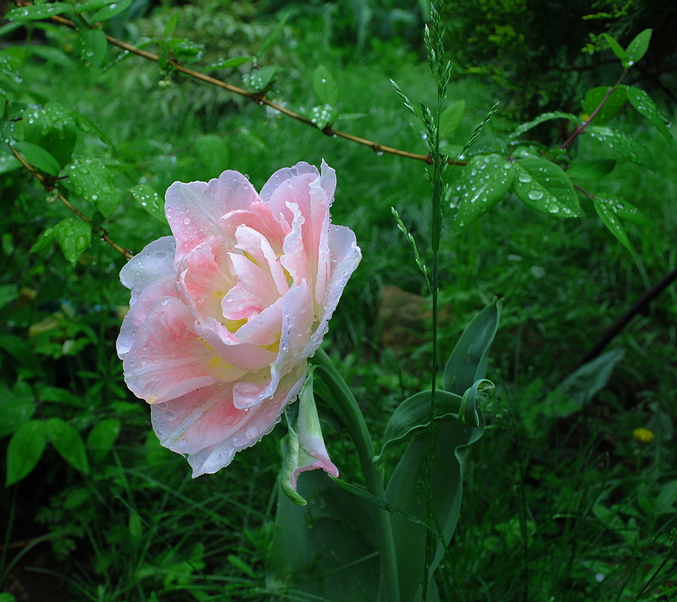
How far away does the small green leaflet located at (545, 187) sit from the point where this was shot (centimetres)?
40cm
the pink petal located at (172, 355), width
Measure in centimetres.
4cm
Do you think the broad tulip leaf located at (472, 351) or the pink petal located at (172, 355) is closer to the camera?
the pink petal
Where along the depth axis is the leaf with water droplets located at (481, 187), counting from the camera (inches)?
16in
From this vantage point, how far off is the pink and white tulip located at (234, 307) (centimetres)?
32cm
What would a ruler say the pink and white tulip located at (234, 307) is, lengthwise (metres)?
0.10m
